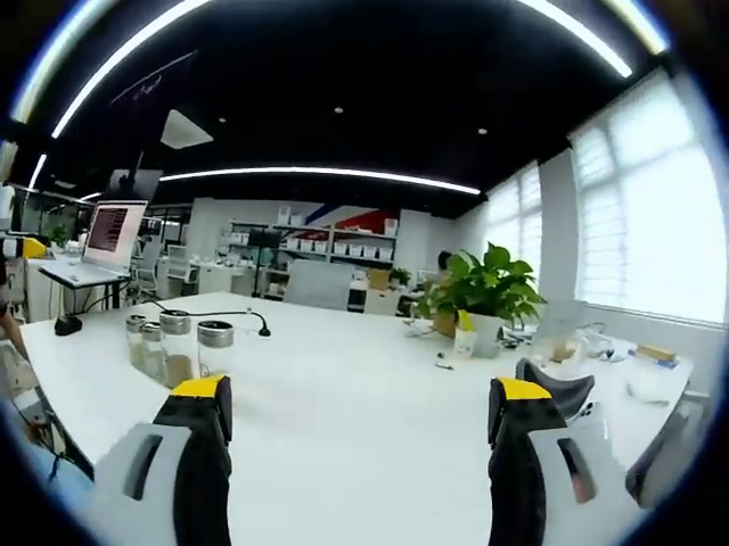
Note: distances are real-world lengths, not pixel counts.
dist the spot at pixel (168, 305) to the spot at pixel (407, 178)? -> 359 centimetres.
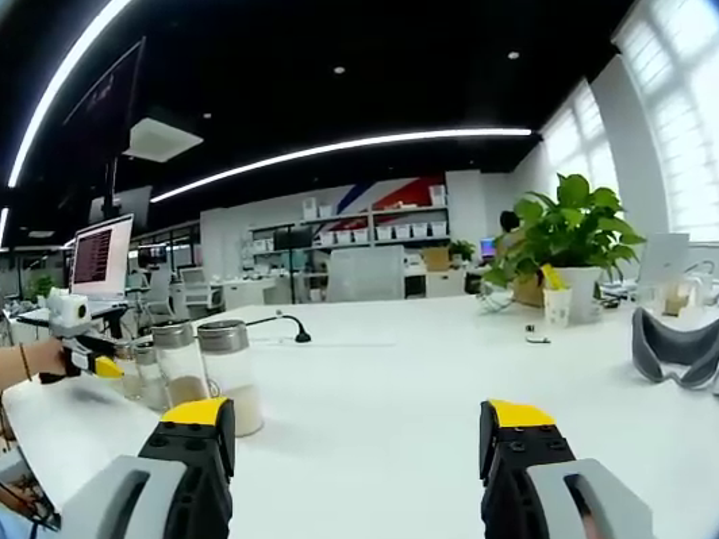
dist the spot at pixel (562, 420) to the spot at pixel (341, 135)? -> 398 centimetres.
